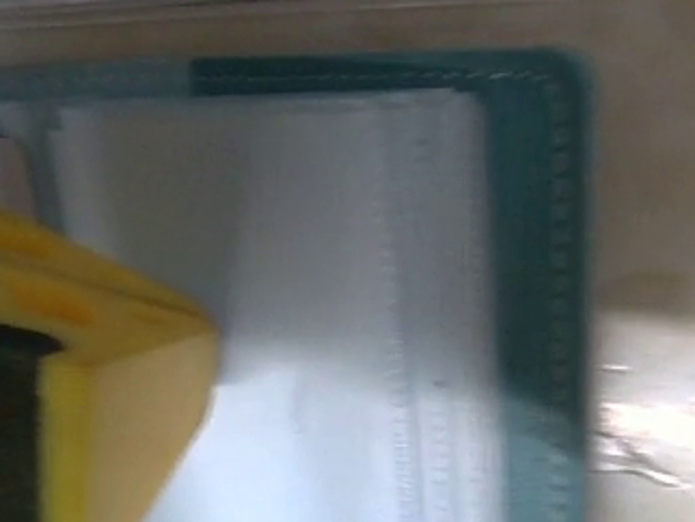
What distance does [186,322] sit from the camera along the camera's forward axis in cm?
11.1

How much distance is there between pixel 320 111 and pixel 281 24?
0.015m

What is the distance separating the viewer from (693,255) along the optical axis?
11.4 centimetres

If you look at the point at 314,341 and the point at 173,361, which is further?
the point at 314,341

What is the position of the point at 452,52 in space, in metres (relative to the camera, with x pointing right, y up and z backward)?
(0.014, 0.028, -0.116)

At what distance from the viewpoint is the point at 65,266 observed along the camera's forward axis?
0.110 m

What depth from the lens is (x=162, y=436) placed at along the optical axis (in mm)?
103

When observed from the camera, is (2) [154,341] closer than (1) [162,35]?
Yes

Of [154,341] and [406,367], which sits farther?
[406,367]

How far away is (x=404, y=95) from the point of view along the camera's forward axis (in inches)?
4.51

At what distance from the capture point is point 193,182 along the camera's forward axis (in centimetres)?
12.7

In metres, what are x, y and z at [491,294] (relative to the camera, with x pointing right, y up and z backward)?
(0.020, -0.005, -0.118)

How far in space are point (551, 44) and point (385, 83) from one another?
0.074 ft

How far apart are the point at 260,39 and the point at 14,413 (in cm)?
6.7

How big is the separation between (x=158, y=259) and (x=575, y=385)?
0.213ft

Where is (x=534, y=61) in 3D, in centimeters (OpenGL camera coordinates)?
(2.4, 2.6, -11.1)

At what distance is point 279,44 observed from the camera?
12.4 centimetres

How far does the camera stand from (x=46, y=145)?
0.442 ft

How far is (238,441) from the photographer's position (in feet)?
0.444
